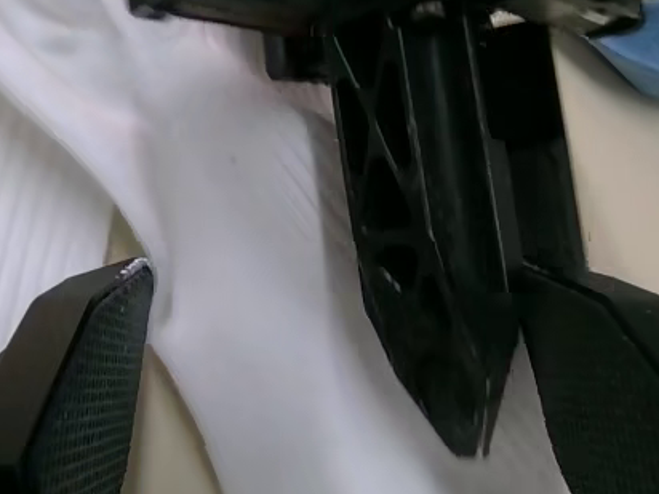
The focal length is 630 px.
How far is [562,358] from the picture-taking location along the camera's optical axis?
92 mm

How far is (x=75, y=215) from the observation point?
0.111 meters

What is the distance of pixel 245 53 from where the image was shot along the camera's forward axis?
14.1 centimetres

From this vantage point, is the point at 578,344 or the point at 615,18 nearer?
the point at 578,344

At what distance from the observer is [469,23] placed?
102 millimetres

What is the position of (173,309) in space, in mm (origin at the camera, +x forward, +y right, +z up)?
(113, -28, -11)

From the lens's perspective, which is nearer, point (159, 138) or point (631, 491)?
point (631, 491)

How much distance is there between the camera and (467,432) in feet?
0.334

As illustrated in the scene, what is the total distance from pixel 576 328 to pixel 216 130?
3.17 inches

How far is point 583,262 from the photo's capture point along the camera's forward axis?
122 mm

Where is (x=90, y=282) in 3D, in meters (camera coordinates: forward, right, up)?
(0.088, -0.034, -0.005)

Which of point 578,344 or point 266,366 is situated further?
point 266,366

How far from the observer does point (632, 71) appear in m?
0.238

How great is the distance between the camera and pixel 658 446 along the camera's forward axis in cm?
6.9

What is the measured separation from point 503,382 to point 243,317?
0.150ft

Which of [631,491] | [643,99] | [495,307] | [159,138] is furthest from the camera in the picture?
[643,99]

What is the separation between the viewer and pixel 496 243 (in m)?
0.099

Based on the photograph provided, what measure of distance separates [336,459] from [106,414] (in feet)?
0.156

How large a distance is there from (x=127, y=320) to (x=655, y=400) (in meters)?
0.068

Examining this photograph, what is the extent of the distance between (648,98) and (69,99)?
0.741 feet

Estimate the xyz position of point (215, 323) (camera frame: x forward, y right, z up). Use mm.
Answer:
(113, -21, -14)

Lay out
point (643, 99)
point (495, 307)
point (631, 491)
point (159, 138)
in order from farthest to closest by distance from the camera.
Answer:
point (643, 99) > point (159, 138) > point (495, 307) > point (631, 491)
